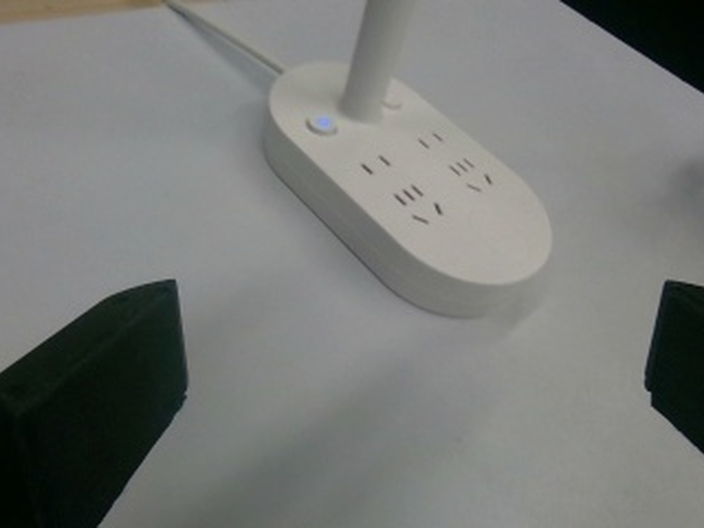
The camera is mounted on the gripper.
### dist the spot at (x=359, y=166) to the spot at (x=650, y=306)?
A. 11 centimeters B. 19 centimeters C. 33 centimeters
B

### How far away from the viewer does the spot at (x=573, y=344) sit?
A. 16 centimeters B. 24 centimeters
B

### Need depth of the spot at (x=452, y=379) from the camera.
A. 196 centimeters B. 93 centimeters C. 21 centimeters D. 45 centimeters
C

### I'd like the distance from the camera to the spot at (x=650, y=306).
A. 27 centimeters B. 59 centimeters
A

